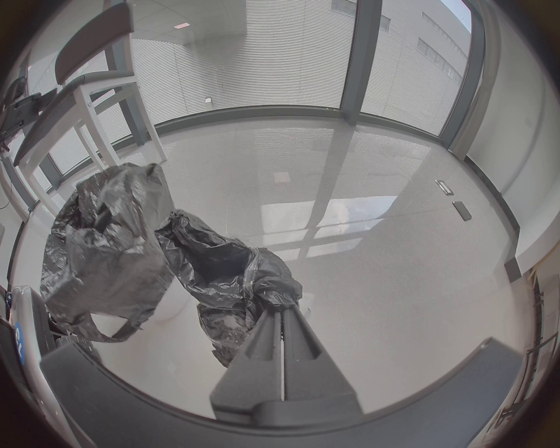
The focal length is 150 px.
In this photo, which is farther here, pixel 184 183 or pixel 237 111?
pixel 237 111

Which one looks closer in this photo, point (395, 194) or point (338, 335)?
point (338, 335)

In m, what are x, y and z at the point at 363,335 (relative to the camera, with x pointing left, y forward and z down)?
(-0.172, 0.242, 0.229)

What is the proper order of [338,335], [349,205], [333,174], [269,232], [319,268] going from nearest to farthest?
[338,335]
[319,268]
[269,232]
[349,205]
[333,174]

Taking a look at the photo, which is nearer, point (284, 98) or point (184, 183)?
point (184, 183)

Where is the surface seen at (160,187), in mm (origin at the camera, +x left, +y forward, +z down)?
(160, 166, -48)

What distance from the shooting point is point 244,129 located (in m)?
0.754

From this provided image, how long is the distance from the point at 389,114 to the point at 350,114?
1.698 feet

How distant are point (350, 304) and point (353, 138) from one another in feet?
2.821

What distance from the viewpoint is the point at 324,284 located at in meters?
0.309

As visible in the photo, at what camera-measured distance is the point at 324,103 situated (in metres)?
0.893

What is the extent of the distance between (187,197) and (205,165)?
7.06 inches

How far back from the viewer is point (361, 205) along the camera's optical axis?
445mm

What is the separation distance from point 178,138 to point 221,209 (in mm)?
713

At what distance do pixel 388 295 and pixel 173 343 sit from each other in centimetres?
49.0

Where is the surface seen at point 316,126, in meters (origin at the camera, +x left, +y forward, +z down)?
(-0.225, 0.821, -0.606)

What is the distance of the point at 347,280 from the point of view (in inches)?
12.29

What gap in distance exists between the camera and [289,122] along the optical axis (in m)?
0.828

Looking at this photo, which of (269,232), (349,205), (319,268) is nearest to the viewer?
(319,268)

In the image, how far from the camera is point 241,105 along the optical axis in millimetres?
834

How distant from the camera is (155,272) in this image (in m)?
0.137

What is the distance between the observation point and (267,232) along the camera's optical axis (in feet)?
1.257

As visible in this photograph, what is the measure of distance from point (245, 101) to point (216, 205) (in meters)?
0.850
